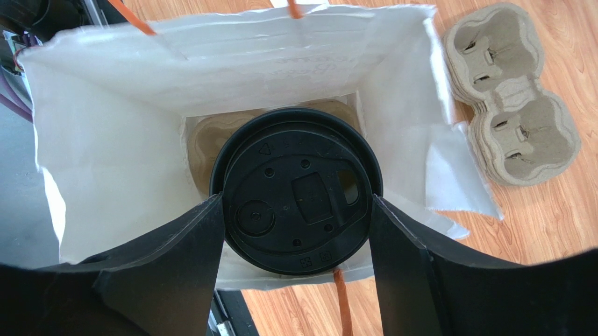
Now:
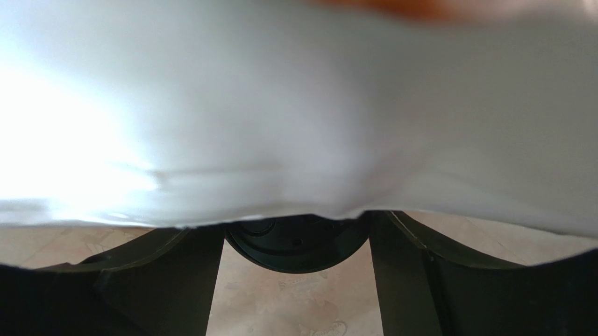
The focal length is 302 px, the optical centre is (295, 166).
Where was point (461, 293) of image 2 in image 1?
on the gripper
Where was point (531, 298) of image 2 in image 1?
on the gripper
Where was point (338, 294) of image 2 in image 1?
hidden
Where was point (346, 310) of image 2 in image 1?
hidden
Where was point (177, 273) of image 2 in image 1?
on the gripper
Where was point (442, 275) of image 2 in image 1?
on the gripper
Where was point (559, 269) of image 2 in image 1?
on the gripper
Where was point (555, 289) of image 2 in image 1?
on the gripper
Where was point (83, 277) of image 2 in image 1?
on the gripper
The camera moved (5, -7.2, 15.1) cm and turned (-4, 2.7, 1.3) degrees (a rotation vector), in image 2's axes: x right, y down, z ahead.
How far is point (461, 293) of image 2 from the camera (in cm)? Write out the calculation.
Match in image 1: it moves with the camera, so can't triangulate
Depth ≈ 6.1 cm
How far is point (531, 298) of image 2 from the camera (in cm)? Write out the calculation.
Match in image 1: it moves with the camera, so can't triangulate
Depth ≈ 4.7 cm
